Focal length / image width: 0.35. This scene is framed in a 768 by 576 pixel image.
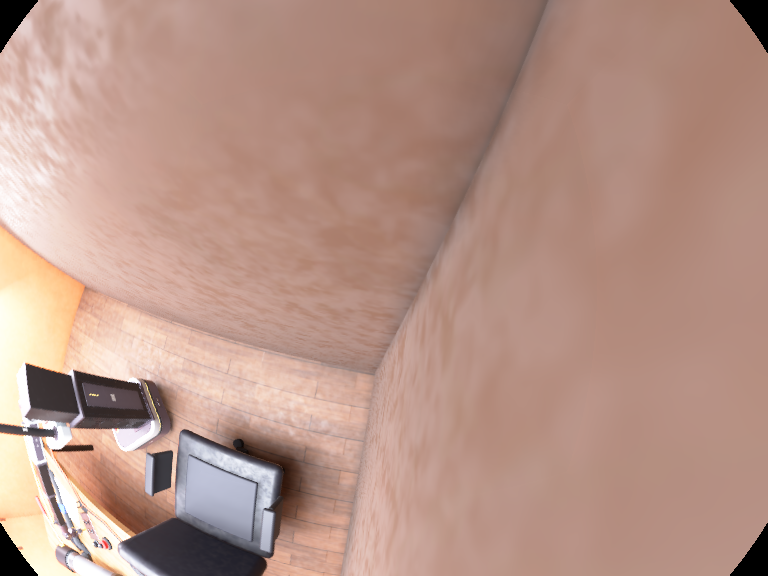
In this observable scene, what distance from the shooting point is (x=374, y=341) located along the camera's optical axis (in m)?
0.789

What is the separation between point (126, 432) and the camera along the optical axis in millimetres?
1191

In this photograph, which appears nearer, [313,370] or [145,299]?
[145,299]

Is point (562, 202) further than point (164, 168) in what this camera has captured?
No

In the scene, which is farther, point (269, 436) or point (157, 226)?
point (269, 436)

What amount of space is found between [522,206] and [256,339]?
4.968ft

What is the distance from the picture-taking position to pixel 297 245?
1.049ft

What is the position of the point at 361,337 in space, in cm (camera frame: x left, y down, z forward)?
(6.4, 14.2, 76.5)

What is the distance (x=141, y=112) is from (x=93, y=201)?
1.031 feet

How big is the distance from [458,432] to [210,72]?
10.44 inches

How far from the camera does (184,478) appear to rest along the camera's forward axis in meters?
1.038

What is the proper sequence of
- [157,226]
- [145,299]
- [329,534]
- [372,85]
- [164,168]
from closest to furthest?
1. [372,85]
2. [164,168]
3. [157,226]
4. [145,299]
5. [329,534]

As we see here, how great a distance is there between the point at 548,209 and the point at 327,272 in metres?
0.332

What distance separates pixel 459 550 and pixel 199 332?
2.315 metres

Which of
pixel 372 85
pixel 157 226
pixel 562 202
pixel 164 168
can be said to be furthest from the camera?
pixel 157 226

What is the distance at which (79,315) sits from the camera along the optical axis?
1.670 meters

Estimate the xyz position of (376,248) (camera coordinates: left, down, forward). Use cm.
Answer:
(0.8, -4.4, 30.0)

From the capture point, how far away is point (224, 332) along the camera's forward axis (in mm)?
1455

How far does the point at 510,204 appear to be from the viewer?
0.113 metres

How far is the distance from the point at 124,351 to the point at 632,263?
9.833 feet

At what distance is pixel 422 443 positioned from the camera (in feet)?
0.618

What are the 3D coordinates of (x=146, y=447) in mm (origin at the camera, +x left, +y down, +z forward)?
(2003, 1345, 1367)

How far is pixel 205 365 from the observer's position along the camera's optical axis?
67.68 inches
